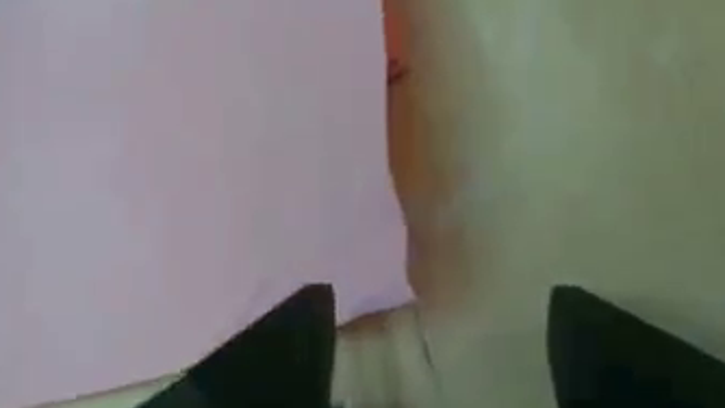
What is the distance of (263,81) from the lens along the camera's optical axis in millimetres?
177

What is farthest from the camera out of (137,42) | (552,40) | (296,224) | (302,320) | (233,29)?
(137,42)

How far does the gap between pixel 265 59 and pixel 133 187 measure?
6.0 cm

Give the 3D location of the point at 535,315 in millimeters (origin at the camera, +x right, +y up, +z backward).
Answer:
(29, -19, -117)

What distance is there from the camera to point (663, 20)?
0.368 ft

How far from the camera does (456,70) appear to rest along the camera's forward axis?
138 mm

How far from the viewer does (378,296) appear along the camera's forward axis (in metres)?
0.140

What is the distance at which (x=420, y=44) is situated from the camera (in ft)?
0.478

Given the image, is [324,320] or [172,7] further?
[172,7]

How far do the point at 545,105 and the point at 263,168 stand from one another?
7.3cm

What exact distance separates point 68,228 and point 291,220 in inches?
4.05

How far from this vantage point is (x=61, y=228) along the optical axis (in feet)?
0.758

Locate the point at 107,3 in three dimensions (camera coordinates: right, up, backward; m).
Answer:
(-0.086, 0.068, -0.240)

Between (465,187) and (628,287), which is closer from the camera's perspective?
(628,287)

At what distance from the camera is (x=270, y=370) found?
0.244 ft

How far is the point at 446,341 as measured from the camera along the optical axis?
0.418ft

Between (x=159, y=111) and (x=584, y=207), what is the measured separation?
0.440 ft

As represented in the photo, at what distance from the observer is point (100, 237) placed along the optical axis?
214mm

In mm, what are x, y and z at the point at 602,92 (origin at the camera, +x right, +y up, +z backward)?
(40, 19, -117)

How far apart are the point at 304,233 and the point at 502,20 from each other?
0.202 feet

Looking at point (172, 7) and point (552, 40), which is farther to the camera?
point (172, 7)

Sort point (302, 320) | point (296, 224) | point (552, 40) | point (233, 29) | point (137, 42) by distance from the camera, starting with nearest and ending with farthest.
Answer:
point (302, 320), point (552, 40), point (296, 224), point (233, 29), point (137, 42)
